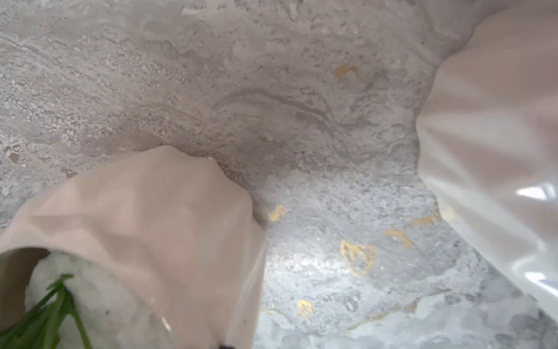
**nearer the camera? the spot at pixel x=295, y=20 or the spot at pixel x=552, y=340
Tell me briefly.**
Looks like the spot at pixel x=295, y=20.

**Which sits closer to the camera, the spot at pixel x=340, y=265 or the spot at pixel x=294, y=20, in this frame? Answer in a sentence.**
The spot at pixel x=294, y=20 is nearer the lens.

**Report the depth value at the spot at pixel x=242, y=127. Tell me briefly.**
Estimated at 15.5 centimeters.

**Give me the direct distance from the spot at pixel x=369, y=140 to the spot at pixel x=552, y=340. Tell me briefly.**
11.0 centimeters or so.

